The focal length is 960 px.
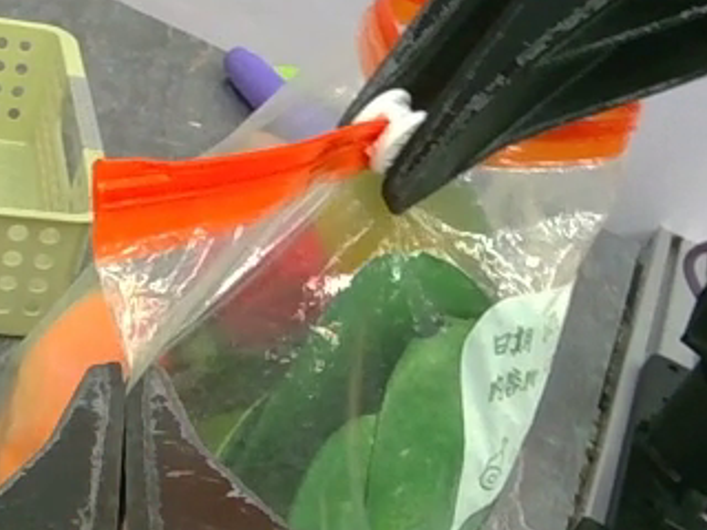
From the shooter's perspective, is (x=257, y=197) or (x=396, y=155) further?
(x=396, y=155)

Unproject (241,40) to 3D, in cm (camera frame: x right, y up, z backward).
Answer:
(-10.4, 20.5, -87.6)

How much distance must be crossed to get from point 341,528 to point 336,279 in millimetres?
50

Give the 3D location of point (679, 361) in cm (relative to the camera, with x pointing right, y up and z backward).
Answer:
(20.2, -6.2, -67.2)

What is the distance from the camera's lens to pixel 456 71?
0.196 meters

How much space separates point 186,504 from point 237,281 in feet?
0.252

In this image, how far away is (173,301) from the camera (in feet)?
0.495

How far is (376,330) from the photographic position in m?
0.200

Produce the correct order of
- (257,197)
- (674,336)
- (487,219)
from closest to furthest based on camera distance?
(257,197) → (487,219) → (674,336)

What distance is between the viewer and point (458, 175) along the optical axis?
0.689 ft

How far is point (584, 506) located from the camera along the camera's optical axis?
52.6cm

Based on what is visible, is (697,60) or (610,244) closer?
(697,60)

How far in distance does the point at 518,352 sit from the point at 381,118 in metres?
0.066

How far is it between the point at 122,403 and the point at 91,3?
772 mm

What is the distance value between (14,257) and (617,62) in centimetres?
29.9

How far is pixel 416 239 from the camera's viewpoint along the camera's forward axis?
0.207 m

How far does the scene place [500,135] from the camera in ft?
0.673

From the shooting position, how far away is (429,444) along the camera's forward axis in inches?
8.20

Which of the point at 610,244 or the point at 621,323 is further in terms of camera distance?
the point at 610,244

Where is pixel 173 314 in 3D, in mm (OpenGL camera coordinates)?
(-29, -8, -151)

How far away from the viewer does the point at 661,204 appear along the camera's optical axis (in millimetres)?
831

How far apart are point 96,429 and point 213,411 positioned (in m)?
0.060

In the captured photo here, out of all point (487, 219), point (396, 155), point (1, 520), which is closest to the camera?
point (1, 520)
